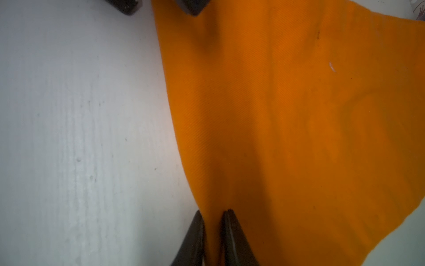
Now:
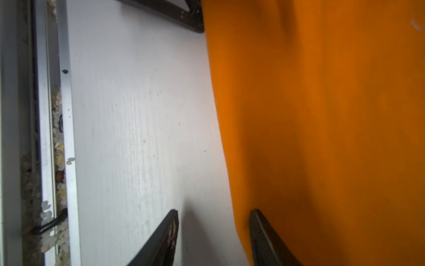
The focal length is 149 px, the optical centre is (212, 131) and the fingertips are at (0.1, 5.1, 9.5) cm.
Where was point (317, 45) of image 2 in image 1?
[265, 73]
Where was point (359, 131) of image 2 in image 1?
[295, 148]
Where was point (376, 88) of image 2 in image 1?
[308, 113]
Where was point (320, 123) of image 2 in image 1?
[265, 142]
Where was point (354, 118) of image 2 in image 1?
[292, 137]
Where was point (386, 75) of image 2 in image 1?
[315, 103]
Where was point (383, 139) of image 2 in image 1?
[312, 156]
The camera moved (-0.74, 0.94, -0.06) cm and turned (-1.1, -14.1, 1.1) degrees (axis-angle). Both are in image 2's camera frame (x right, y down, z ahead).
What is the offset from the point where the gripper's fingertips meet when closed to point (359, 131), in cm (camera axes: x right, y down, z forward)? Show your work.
Match in image 1: (295, 148)
Lens distortion: small, but non-square pixels can throw off triangulation
Depth: about 11.0 cm
Right of the camera = (x - centre x) * depth / focal length = (359 - 212) * 11.0 / 149 = 10.9 cm
Down from the camera = (y - centre y) * depth / focal length = (131 - 131) * 11.0 / 149 = 0.0 cm
Offset = (right, down, depth) - fingertips = (10.9, 0.0, 11.0) - (0.1, 5.1, 9.5) = (10.8, -5.1, 1.5) cm
Is that point where the fingertips would close? no
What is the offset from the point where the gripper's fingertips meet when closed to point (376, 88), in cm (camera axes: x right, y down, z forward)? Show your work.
Match in image 1: (308, 113)
Lens distortion: small, but non-square pixels can throw off triangulation
Depth: about 11.1 cm
Right of the camera: about 12.3 cm
Down from the camera: about -3.0 cm
Offset = (right, down, depth) - fingertips = (12.3, -3.0, 11.1) - (0.1, 5.1, 9.5) = (12.2, -8.1, 1.6) cm
Is that point where the fingertips would close? no
